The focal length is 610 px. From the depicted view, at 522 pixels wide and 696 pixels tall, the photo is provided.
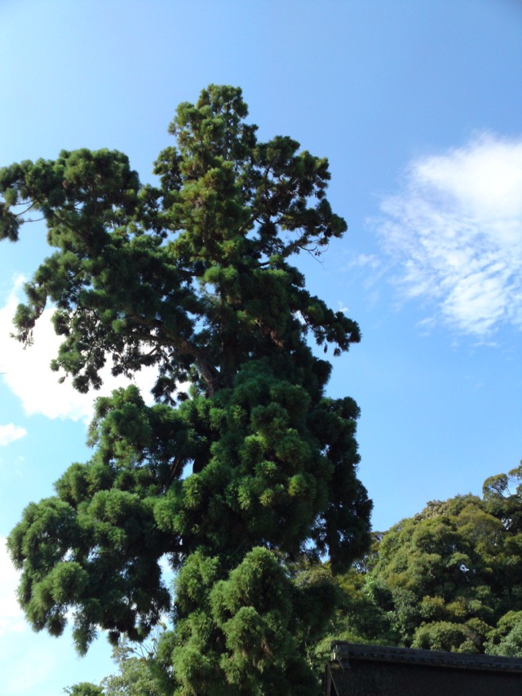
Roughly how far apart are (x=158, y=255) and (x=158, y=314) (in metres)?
1.22

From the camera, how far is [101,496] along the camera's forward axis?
29.1ft

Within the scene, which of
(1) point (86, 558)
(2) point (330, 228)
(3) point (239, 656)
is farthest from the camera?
(2) point (330, 228)

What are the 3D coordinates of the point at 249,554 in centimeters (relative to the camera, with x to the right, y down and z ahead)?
(-15, 258, 769)

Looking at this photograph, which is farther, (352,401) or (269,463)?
(352,401)

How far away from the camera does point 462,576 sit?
2134 centimetres

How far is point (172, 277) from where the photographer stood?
11711 millimetres

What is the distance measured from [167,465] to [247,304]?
10.5 ft

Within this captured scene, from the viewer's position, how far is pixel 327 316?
42.7 feet

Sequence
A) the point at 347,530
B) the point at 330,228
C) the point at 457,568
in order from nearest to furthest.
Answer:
the point at 347,530
the point at 330,228
the point at 457,568

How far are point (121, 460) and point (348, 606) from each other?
11050 millimetres

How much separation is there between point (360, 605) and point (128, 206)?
546 inches

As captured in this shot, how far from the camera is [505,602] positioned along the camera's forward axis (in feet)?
67.6

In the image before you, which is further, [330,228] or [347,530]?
[330,228]

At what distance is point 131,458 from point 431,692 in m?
5.51

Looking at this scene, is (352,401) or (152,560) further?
(352,401)

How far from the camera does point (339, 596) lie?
28.6 ft

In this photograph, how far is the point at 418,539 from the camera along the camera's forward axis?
2216cm

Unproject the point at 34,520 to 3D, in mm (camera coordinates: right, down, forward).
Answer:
(-3096, 2354, 8406)

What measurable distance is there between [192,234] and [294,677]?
7929mm

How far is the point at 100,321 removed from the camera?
12.4 metres

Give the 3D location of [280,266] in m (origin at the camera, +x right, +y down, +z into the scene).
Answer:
(0.41, -1.73, 13.05)

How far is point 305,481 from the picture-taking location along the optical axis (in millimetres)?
8383
